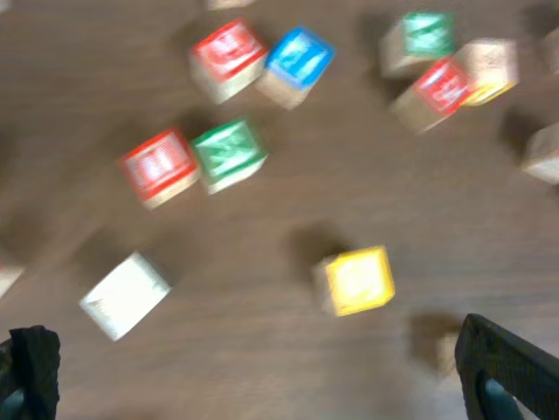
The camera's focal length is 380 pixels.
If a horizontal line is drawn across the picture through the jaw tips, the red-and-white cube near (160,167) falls above it.
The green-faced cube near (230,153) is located 15.2 centimeters from the end effector's fingertips.
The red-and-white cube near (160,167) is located 15.1 centimeters from the end effector's fingertips.
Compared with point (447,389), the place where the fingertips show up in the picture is higher.
